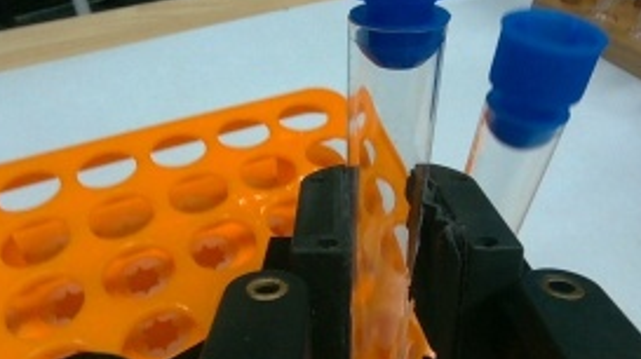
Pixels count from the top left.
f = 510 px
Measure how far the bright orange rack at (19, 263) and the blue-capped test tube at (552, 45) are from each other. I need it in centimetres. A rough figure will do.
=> 14 centimetres
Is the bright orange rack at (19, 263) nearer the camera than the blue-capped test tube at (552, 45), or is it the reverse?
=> the blue-capped test tube
